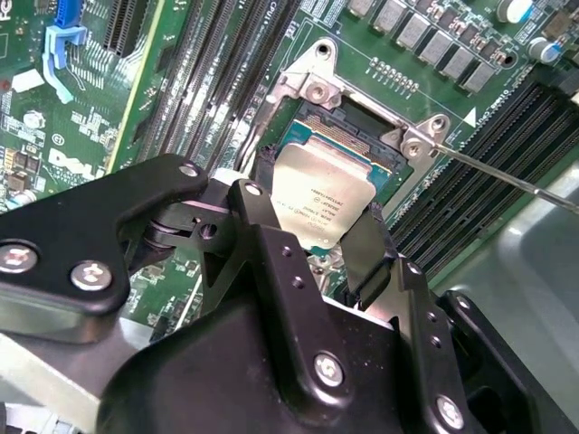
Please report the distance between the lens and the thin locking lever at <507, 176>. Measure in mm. roughly 112 millimetres
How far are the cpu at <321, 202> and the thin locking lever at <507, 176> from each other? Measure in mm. roughly 66 millimetres
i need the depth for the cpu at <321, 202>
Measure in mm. roughly 148 millimetres
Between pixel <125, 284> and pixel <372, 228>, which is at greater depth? pixel <372, 228>
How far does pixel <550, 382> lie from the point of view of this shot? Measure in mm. roughly 129 millimetres
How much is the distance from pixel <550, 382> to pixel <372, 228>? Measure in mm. roughly 85 millimetres
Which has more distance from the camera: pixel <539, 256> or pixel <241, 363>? pixel <539, 256>
